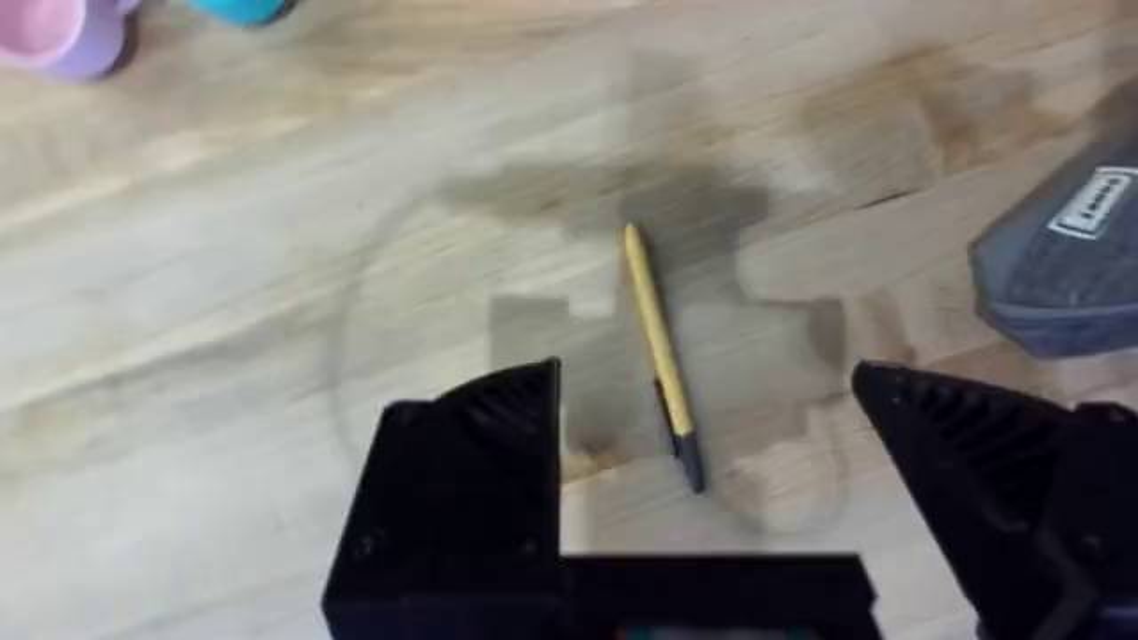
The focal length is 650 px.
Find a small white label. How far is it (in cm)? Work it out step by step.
Location: (1080, 221)
Endpoints: (1068, 235), (1128, 168)
Span in the image = √((1128 - 1068)² + (235 - 168)²) = 90 px
Physical span ≈ 3.9 cm
Distance from the camera = focal length × physical span / span in the image = 650 × 3.9 / 90 = 28.2 cm
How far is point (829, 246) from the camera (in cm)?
34.4
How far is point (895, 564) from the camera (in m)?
0.354
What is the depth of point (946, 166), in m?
0.340
